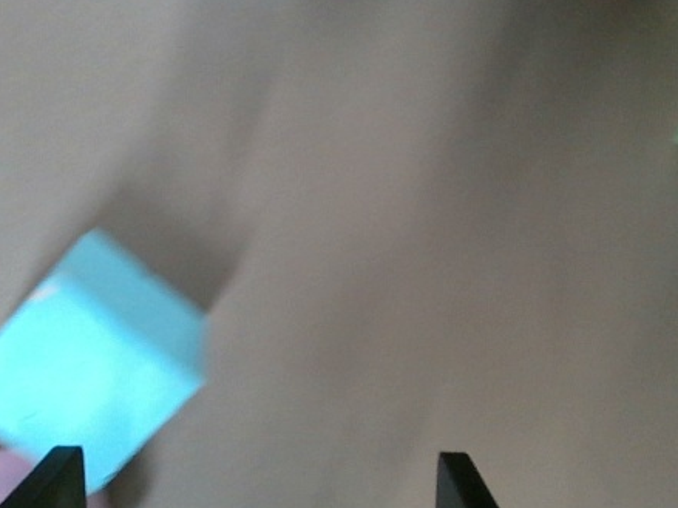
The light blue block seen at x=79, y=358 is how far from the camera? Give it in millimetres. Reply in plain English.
The camera is 191 millimeters from the light blue block seen at x=79, y=358.
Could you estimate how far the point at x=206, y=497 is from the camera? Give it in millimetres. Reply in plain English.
I'd estimate 283 millimeters.
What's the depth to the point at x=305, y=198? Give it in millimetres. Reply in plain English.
251 millimeters.
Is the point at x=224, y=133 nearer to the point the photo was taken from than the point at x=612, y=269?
Yes.
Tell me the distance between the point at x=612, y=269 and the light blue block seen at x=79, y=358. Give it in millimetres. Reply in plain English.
I get 236 millimeters.
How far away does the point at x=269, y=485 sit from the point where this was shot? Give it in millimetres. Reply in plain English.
Looks like 287 millimeters.
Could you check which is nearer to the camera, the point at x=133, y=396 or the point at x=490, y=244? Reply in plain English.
The point at x=133, y=396 is closer.
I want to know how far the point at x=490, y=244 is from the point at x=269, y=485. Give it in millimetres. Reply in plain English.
They're about 155 millimeters apart.
